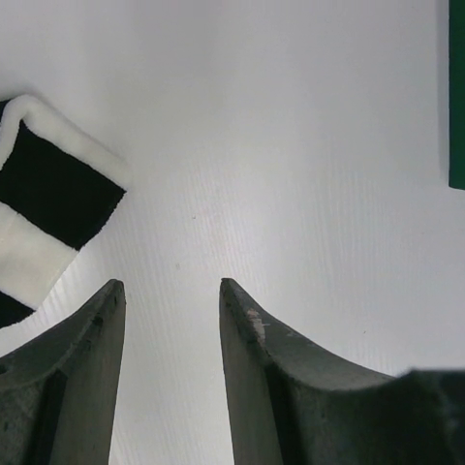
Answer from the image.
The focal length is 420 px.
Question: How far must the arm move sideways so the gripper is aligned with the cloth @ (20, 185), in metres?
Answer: About 0.098 metres to the left, I think.

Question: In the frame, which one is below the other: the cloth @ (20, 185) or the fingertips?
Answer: The fingertips appear below the cloth @ (20, 185) in the frame.

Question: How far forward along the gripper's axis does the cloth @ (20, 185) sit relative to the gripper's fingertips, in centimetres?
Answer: 11.7 centimetres forward.

